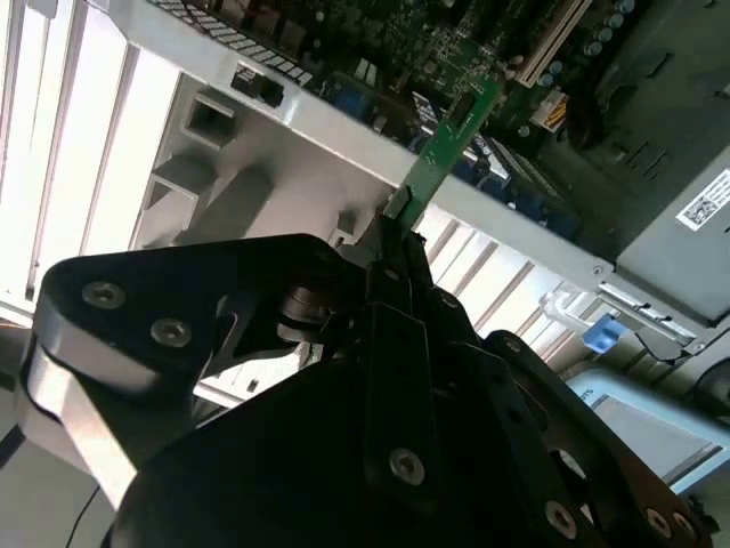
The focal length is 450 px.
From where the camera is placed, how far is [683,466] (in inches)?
20.15

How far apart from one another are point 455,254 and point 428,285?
263 mm

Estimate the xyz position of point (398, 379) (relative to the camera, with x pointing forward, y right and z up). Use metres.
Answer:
(0.082, 0.006, -0.020)

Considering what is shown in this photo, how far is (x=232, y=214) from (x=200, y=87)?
88 mm

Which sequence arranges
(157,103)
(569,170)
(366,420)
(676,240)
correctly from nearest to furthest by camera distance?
(366,420)
(676,240)
(569,170)
(157,103)

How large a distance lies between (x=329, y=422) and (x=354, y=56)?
0.263 meters

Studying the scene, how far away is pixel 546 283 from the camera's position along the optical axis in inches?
15.95

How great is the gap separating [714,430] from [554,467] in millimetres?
520

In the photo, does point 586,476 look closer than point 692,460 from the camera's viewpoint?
Yes

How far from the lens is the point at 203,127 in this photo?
1.050ft

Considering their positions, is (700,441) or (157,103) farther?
(700,441)

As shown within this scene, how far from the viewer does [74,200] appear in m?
0.388

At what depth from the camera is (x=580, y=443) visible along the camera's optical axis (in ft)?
0.331

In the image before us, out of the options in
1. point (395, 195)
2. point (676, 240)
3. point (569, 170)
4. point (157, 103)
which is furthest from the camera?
point (157, 103)

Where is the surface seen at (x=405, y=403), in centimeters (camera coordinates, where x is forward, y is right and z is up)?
(7.7, 0.7, -2.3)

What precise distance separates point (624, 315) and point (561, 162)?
114 mm

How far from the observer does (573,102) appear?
0.895 ft

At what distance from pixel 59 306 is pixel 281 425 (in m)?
0.039

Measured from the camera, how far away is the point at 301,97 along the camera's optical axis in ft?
0.570

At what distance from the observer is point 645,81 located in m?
0.250

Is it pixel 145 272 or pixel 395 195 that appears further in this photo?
pixel 395 195

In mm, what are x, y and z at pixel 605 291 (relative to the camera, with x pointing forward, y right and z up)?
(215, 116, -10)

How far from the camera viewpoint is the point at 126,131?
1.163ft
